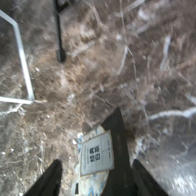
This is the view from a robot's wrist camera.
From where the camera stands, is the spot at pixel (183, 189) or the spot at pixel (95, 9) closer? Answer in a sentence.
Pretty sure it's the spot at pixel (183, 189).
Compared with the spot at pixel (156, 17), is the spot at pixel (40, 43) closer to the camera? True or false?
False
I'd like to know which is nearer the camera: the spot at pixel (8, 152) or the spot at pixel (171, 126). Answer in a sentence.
The spot at pixel (171, 126) is nearer the lens.
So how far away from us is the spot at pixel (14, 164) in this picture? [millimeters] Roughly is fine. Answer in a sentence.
Its depth is about 211 millimeters.
